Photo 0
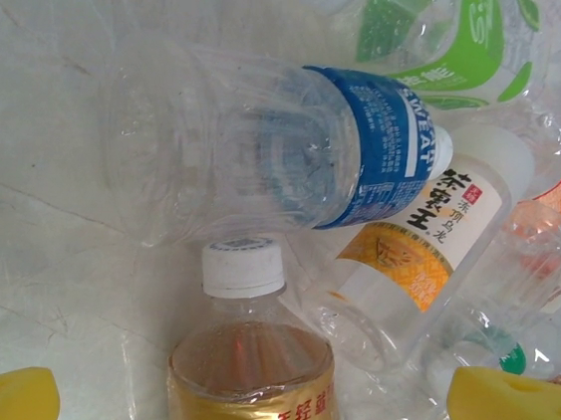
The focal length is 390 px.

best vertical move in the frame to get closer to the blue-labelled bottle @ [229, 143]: up
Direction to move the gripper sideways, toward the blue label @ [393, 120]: right.
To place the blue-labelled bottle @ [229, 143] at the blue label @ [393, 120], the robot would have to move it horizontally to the right in the image.
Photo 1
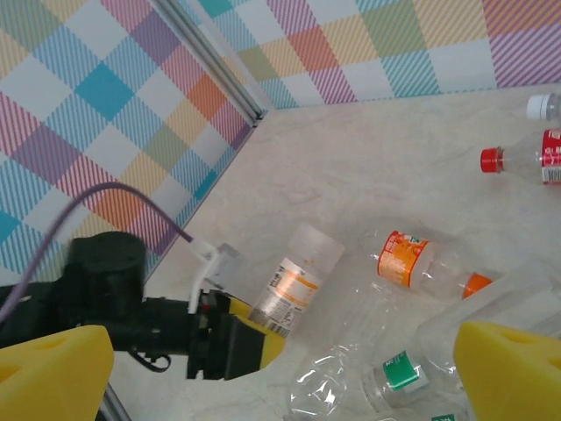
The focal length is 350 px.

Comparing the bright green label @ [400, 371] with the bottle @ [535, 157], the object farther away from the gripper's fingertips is the bottle.
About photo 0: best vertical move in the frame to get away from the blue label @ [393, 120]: down
